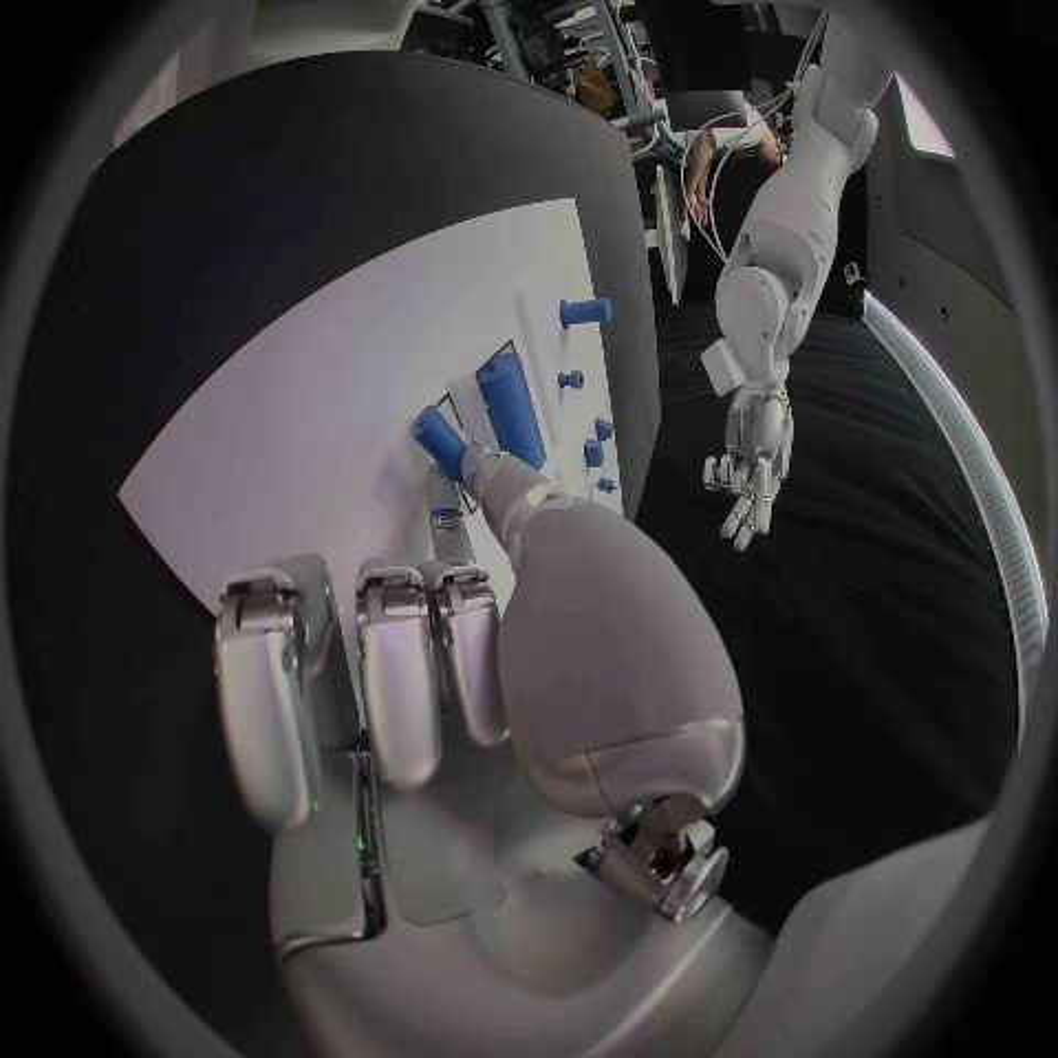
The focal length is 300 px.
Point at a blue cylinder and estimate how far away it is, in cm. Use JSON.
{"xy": [505, 386], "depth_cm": 15.6}
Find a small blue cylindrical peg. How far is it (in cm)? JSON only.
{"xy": [596, 309], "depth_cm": 21.4}
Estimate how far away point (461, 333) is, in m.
0.160
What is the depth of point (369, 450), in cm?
12.6
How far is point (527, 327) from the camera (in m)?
0.207
